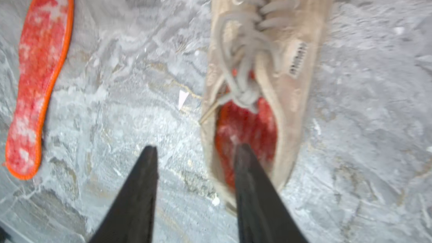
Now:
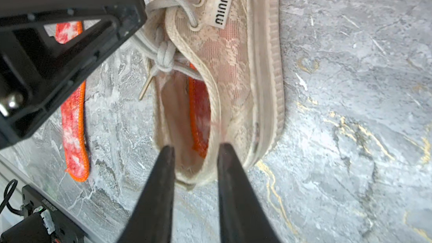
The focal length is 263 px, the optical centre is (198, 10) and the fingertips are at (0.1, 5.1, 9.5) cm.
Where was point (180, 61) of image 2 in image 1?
[257, 102]
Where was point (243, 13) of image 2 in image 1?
[308, 67]
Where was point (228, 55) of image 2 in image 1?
[293, 102]
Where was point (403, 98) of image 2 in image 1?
[395, 156]
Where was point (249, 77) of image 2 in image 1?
[299, 122]
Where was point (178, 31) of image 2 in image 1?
[266, 75]
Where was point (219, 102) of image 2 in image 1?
[283, 144]
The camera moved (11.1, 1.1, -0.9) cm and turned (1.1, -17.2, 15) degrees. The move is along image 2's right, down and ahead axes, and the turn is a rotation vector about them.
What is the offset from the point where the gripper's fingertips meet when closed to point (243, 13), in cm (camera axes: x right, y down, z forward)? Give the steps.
Match in image 1: (308, 67)
Lens distortion: small
Without the rotation = (308, 67) rotated by (-1.1, 17.2, -15) degrees = (433, 36)
Parallax in x = 433 - 243 = 190 px
Pixels from centre = 433 - 198 = 235 px
Depth = (focal length · move right - pixels from centre · move ahead) / parallax = (263 · 11.1 - 235 · (-0.9)) / 190 = (2919.3 - (-211.5)) / 190 = 3130.8 / 190 = 16.5 cm
Right of the camera = (x - centre x) · depth / focal length = (243 - 198) · 16.5 / 263 = 2.8 cm
Down from the camera = (y - centre y) · depth / focal length = (13 - 10) · 16.5 / 263 = 0.2 cm
Offset = (right, down, depth) - fingertips = (2.8, 0.2, 16.5) - (0.1, 5.1, 9.5) = (2.7, -4.9, 7.0) cm
Would the fingertips close on that exact spot? no
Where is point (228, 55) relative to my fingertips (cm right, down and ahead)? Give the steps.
Match in image 1: (293, 102)
Lens distortion: small
Without the rotation = (293, 102) rotated by (-1.1, 17.2, -15) degrees = (425, 81)
Parallax in x = 425 - 228 = 197 px
Pixels from centre = 425 - 198 = 227 px
Depth = (focal length · move right - pixels from centre · move ahead) / parallax = (263 · 11.1 - 227 · (-0.9)) / 197 = (2919.3 - (-204.3)) / 197 = 3123.6 / 197 = 15.9 cm
Right of the camera ≈ 1.8 cm
Down from the camera ≈ 2.5 cm
Offset = (right, down, depth) - fingertips = (1.8, 2.5, 15.9) - (0.1, 5.1, 9.5) = (1.7, -2.6, 6.4) cm
Would the fingertips close on that exact spot? no
